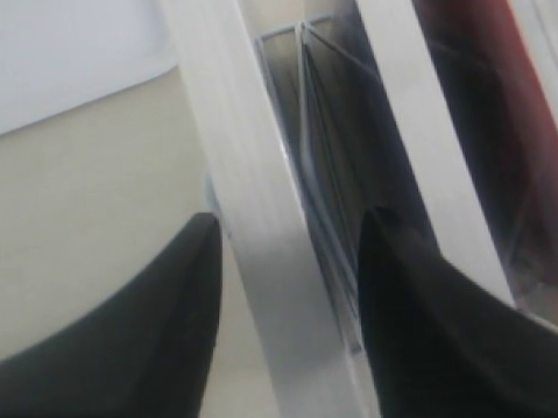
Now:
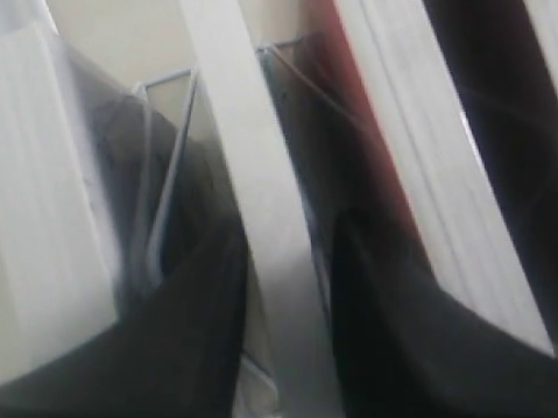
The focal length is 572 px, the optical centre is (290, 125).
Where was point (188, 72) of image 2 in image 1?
[291, 29]
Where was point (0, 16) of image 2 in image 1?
out of view
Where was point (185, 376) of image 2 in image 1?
on the gripper
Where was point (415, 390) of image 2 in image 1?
on the gripper
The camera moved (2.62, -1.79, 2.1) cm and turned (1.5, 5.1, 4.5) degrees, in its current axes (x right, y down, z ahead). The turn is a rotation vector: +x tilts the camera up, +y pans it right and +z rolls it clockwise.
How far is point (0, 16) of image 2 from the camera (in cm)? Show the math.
Same point in image 1: out of view, so can't triangulate
Estimated depth ≈ 33.4 cm
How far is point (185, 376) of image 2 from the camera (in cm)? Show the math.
Same point in image 1: it moves with the camera, so can't triangulate
Estimated depth ≈ 5.9 cm
